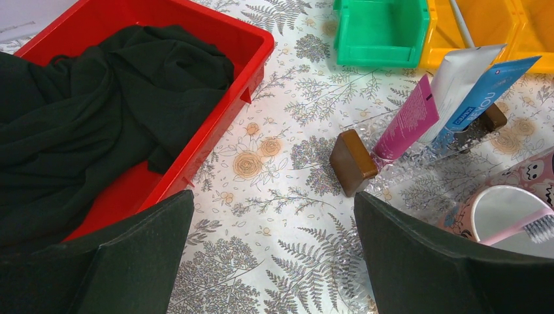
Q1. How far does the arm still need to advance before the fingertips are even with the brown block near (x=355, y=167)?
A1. approx. 0.11 m

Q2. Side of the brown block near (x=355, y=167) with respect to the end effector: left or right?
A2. right

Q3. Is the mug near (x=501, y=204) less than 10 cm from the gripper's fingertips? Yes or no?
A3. no

